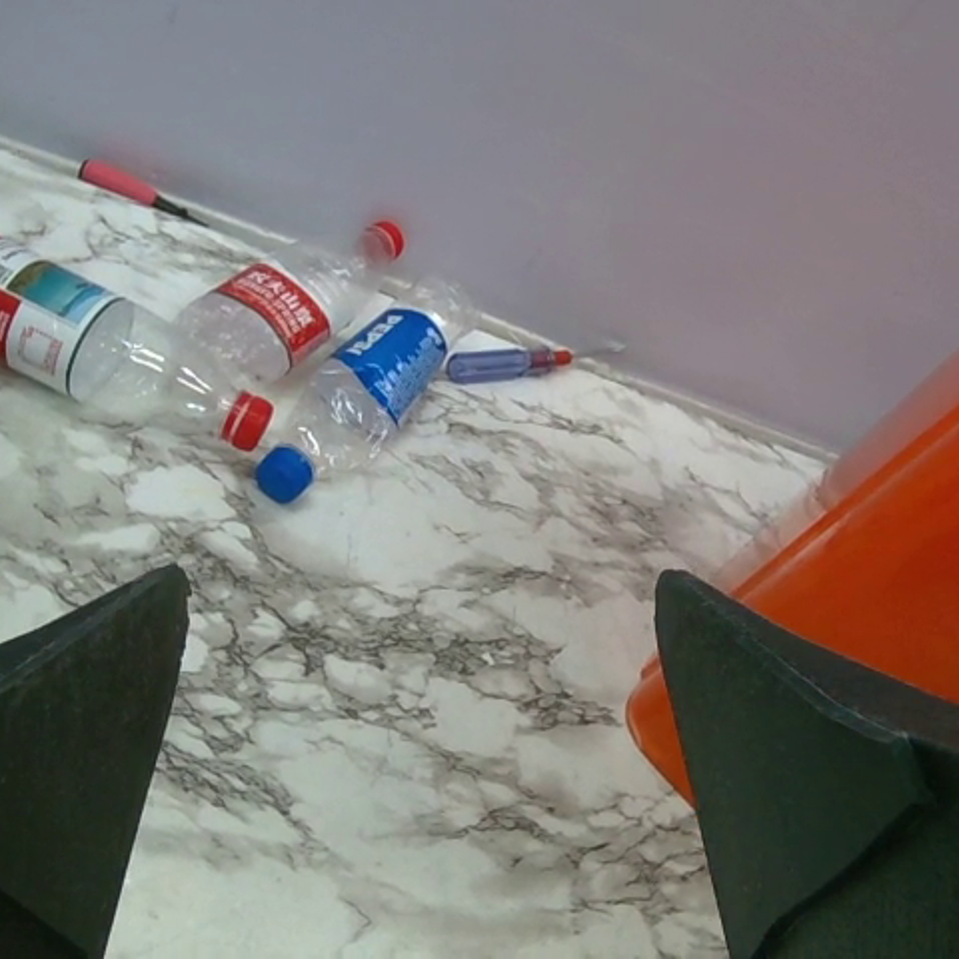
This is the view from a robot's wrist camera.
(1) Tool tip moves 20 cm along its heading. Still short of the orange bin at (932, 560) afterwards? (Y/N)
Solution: N
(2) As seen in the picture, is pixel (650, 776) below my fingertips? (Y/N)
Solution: Y.
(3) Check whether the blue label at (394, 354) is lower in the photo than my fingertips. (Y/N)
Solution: N.
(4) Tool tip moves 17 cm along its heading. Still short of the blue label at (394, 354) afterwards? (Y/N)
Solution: Y
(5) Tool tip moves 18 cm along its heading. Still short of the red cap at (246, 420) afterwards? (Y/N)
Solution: Y
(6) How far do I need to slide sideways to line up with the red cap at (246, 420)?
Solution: Looks like 0.111 m left.
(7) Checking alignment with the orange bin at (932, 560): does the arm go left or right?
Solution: Should be right.
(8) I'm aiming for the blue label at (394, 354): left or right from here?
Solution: Left for the blue label at (394, 354).
